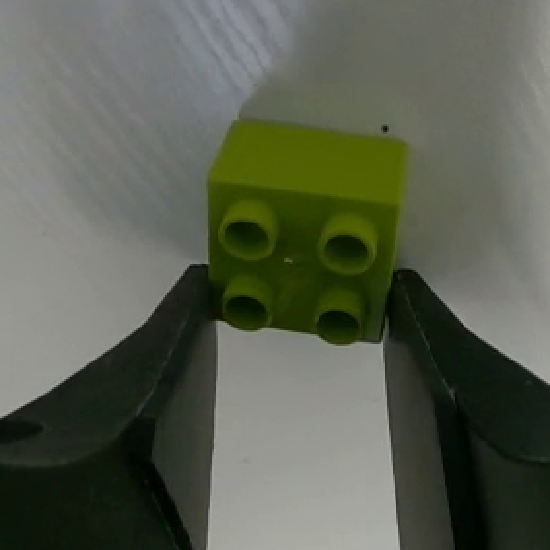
[request] How wide does the hand have to open to take the yellow-green lego @ 306,201?
[reply] About 31 millimeters
